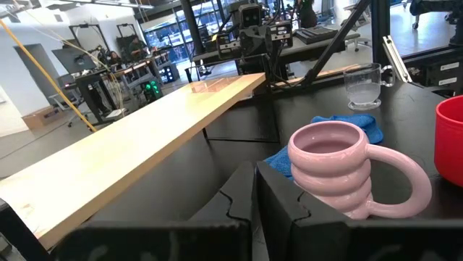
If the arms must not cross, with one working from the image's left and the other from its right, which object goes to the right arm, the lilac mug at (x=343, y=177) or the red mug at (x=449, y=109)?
the red mug
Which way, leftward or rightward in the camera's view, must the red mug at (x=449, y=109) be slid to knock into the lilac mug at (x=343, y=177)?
leftward
